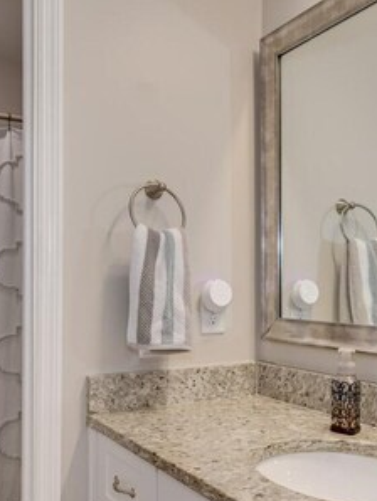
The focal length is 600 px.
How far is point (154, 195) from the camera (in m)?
1.632
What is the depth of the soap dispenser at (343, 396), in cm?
134.5
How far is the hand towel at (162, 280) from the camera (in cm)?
153.2
